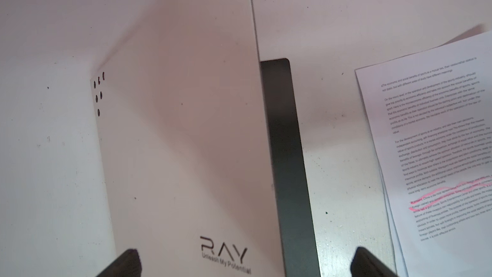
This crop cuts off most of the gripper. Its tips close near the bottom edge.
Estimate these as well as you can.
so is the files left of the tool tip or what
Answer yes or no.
No
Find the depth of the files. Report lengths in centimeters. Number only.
30.7
